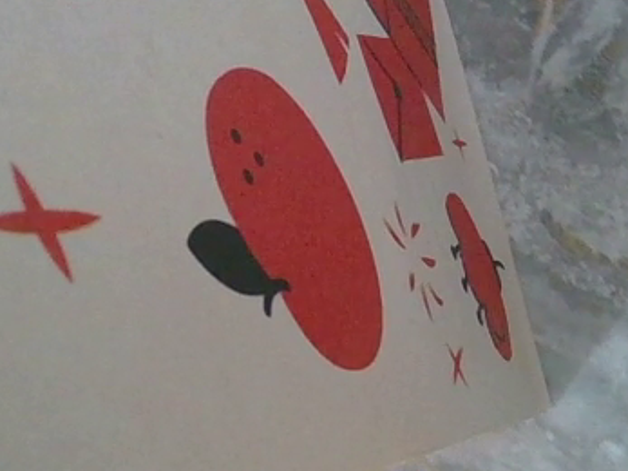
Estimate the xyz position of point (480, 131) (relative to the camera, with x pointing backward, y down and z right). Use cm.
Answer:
(-19.2, -2.8, 4.4)

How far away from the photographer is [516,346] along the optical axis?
0.540 feet

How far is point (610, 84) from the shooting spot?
18.0 centimetres

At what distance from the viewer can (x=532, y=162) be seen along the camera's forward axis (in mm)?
185

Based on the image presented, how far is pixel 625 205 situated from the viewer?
0.174 meters

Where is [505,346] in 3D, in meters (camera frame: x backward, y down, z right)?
(-0.158, 0.025, 0.042)

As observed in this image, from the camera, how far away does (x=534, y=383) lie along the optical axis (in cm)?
17.0

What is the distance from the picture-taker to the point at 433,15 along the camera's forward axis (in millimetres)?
185

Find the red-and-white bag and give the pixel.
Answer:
(58, 183)

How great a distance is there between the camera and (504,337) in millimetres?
159

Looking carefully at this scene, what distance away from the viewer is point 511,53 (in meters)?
0.192
